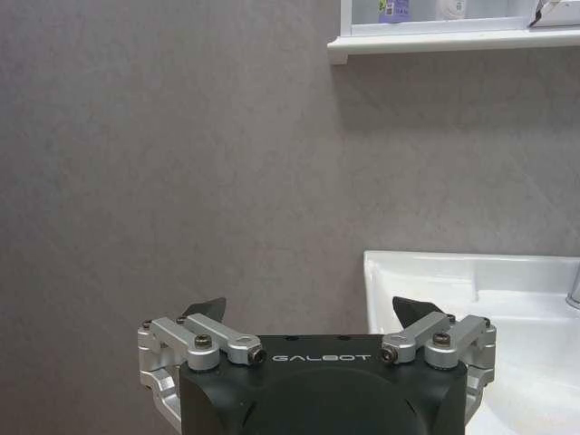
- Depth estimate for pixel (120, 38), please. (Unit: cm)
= 70.7
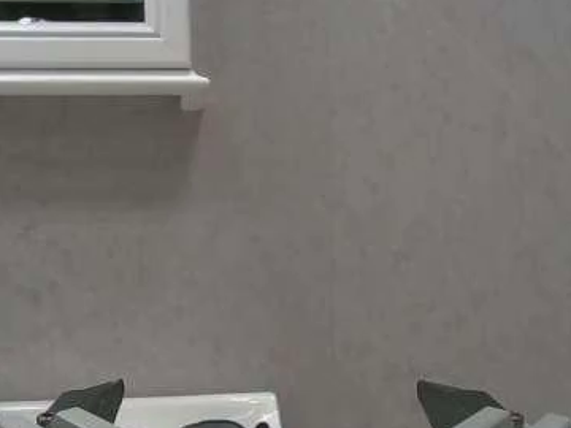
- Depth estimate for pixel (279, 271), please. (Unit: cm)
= 80.4
